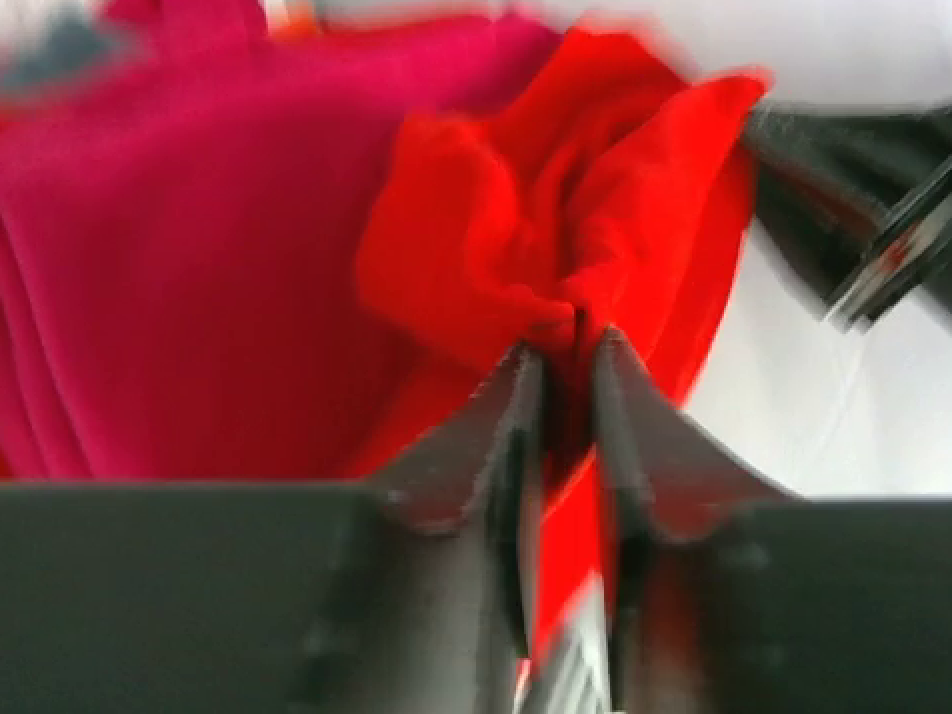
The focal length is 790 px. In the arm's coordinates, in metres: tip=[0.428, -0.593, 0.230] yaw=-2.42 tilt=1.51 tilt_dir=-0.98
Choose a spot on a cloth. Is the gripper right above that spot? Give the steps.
Cloth: pixel (145, 245)
Spot straight below the gripper: (260, 405)
Gap right in the picture ≈ -0.031 m
Gap up in the picture ≈ 0.027 m
Picture right, in the arm's axes = (cos(yaw), sin(yaw)) = (cos(-2.42), sin(-2.42)) = (-0.751, -0.661)
Picture up, in the arm's axes = (-sin(yaw), cos(yaw)) = (0.661, -0.751)
Move = gap right × picture right + gap up × picture up = -0.031 × (-0.751, -0.661) + 0.027 × (0.661, -0.751) = (0.041, 0.000) m
Target = tip + move = (0.428, -0.593) + (0.041, 0.000) = (0.469, -0.593) m
Distance to move = √(0.041² + 0.000²) = 0.041 m
Lined up (within 0.02 m)? 0.041 ≥ 0.02, so no
